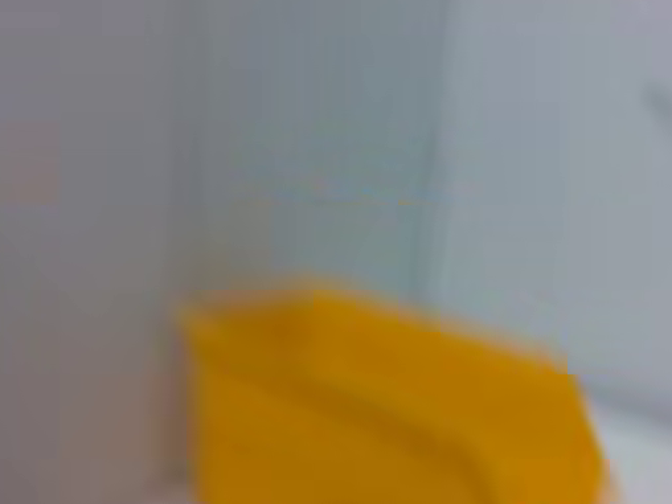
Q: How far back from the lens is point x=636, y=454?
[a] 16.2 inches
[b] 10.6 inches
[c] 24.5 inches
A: [c] 24.5 inches
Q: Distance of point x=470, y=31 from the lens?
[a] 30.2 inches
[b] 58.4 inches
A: [a] 30.2 inches
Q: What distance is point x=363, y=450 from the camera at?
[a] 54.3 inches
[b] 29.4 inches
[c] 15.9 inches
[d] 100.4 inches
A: [c] 15.9 inches
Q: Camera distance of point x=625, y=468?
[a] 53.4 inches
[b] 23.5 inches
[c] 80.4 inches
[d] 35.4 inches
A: [b] 23.5 inches
